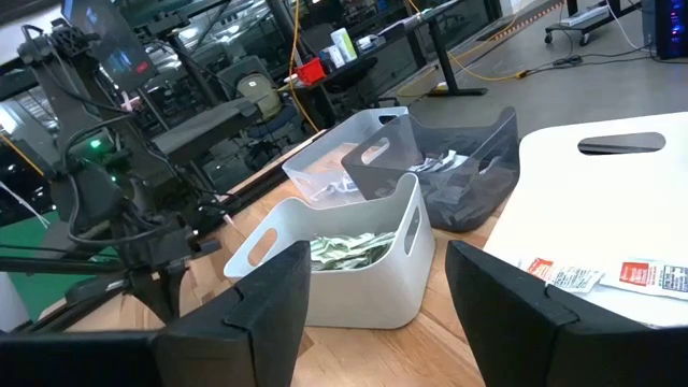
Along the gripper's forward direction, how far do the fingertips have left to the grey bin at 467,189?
Something like 24.1cm.
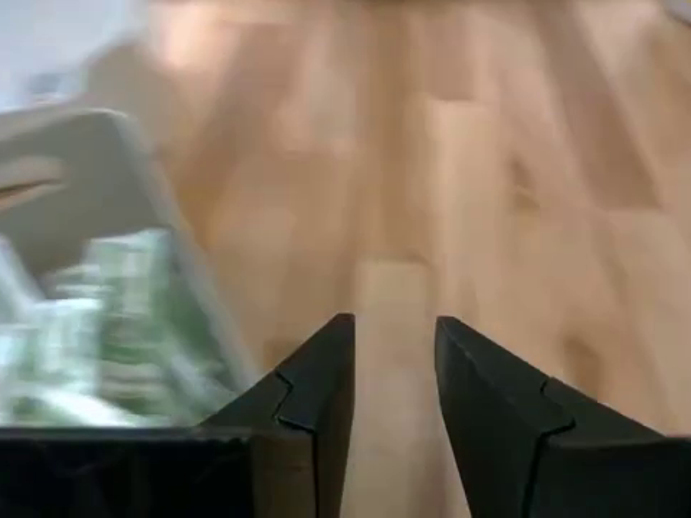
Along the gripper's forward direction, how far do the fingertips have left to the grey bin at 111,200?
Something like 13.5cm.
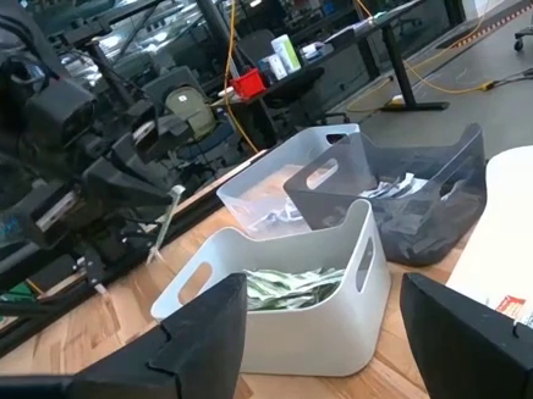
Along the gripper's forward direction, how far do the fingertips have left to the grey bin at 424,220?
Something like 24.0cm.
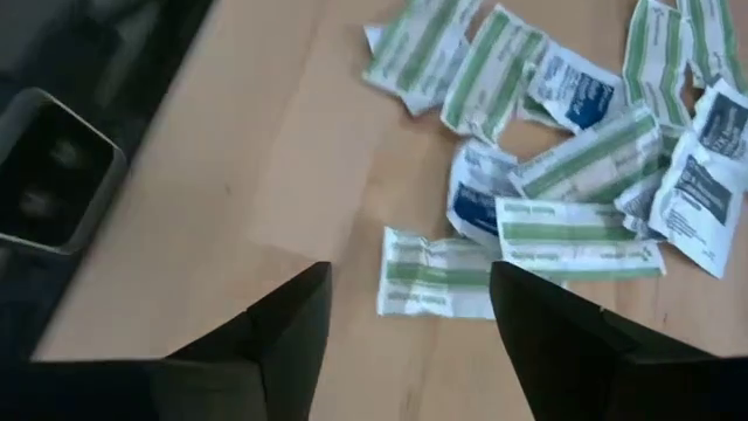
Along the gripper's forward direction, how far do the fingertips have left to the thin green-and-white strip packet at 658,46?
Something like 14.0cm.
